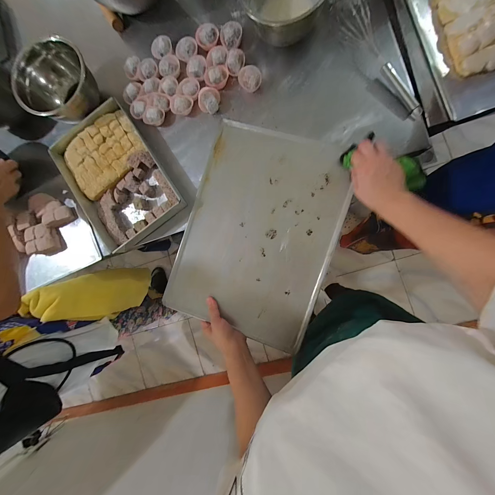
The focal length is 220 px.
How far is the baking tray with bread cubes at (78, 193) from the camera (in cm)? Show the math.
Edge pixels: (76, 125), (150, 233)
Real span ≈ 31.5 cm
Span in pixels = √((150 − 76)² + (233 − 125)²) = 131 px
Distance = focal length × real span ÷ span in pixels = 220 × 31.5 ÷ 131 = 52.9 cm
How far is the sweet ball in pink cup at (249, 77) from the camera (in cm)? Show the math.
Edge pixels: (249, 64), (250, 93)
Real span ≈ 6.3 cm
Span in pixels = √((250 − 249)² + (93 − 64)²) = 29 px
Distance = focal length × real span ÷ span in pixels = 220 × 6.3 ÷ 29 = 47.8 cm
